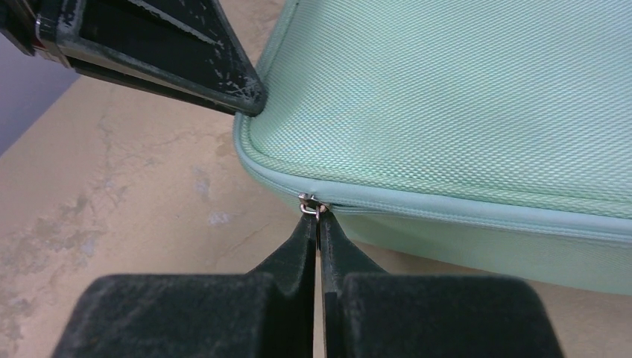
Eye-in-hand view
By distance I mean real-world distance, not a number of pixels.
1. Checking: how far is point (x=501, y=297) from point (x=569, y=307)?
about 17.5 cm
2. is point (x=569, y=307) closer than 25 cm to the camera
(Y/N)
Y
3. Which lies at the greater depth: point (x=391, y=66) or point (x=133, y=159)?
point (x=133, y=159)
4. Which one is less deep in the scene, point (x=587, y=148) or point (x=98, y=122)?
point (x=587, y=148)
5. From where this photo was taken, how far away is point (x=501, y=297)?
about 3.3 cm
